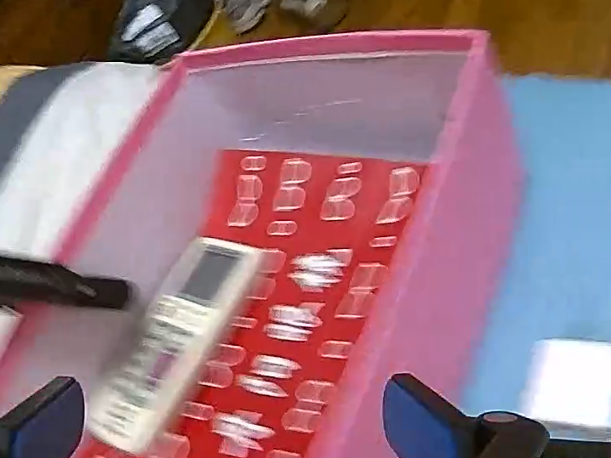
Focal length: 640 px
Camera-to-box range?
Depth: 32.6 centimeters.
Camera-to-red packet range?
Depth: 35.4 centimeters.
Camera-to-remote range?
Depth: 37.3 centimeters.
